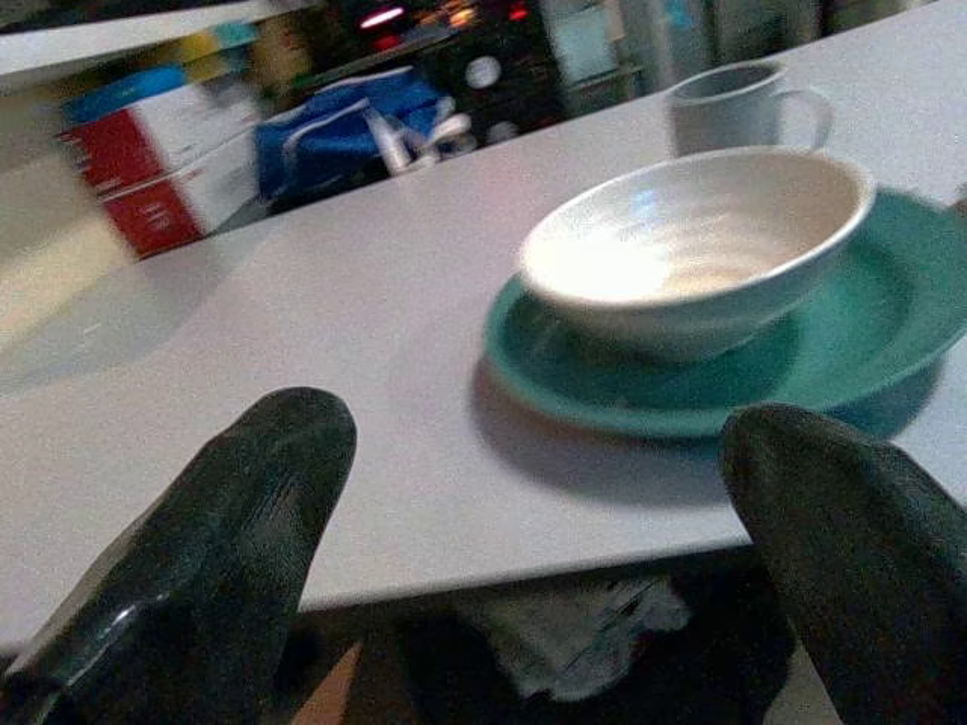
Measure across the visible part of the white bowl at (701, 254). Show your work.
True size ≈ 13.5 cm
Endpoints: (551, 305), (873, 197)
Apparent size = sqrt((873 - 551)^2 + (305 - 197)^2) = 340 px
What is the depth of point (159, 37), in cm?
86.5
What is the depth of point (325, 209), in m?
0.81
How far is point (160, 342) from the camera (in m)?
0.58
